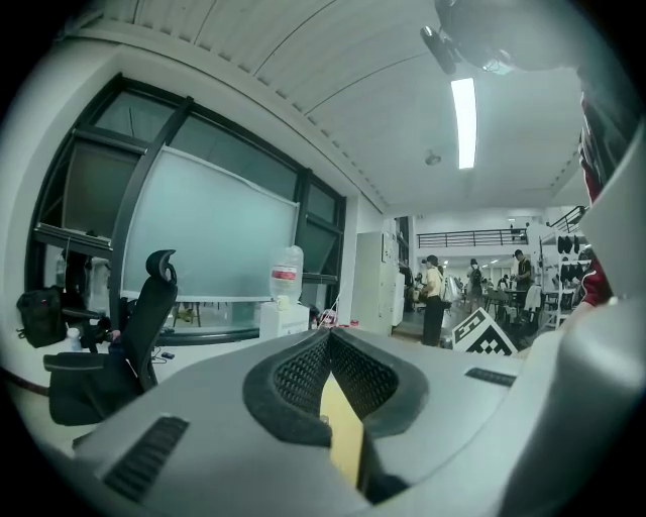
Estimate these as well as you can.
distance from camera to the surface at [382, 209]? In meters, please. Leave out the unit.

3.148

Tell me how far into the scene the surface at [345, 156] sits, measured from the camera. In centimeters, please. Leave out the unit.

196.7

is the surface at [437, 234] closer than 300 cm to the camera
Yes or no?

no

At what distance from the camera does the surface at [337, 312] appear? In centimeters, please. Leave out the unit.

234.2

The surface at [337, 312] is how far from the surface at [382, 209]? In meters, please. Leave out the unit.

2.338

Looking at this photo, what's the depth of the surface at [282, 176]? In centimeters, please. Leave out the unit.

180.2

